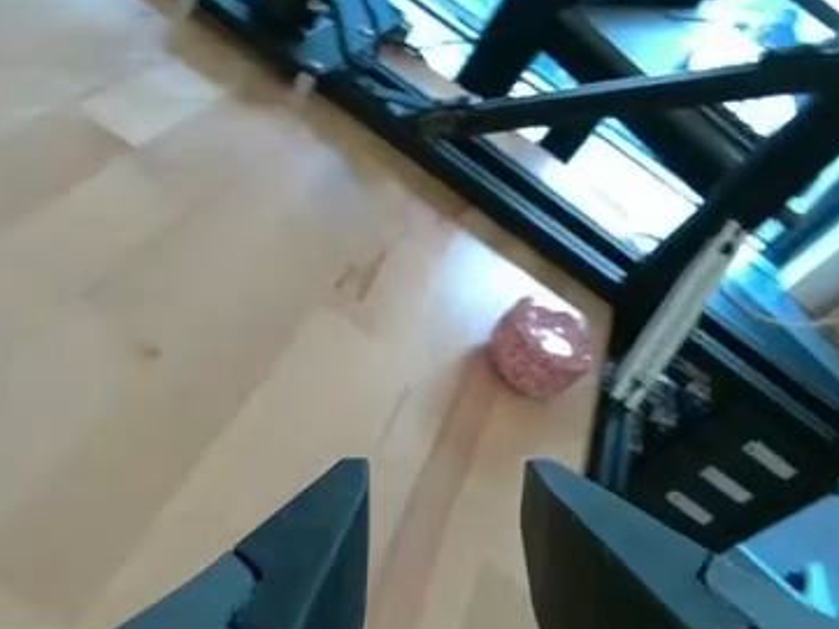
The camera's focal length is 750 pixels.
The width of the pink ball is 6 centimeters.
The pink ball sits 46 centimeters from the camera.
